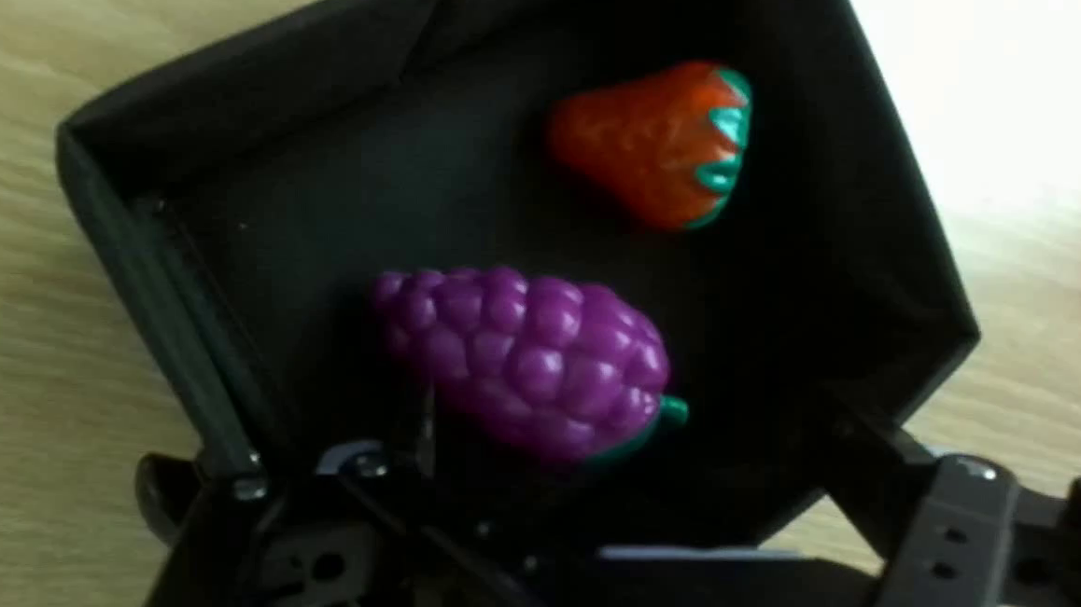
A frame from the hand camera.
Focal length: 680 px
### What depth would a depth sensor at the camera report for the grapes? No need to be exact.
approx. 6 inches

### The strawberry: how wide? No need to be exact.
approx. 2 inches

